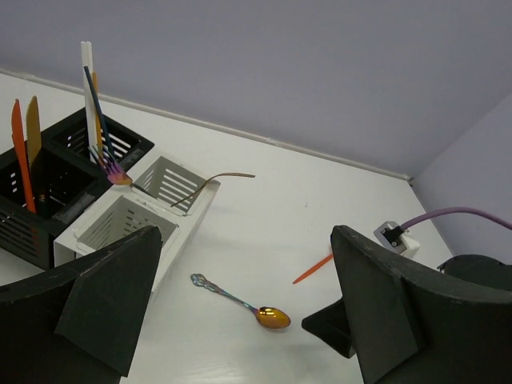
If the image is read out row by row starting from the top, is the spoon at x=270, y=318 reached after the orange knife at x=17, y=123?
yes
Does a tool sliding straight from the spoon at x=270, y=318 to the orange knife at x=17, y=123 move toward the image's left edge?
yes
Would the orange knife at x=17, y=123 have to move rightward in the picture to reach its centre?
yes
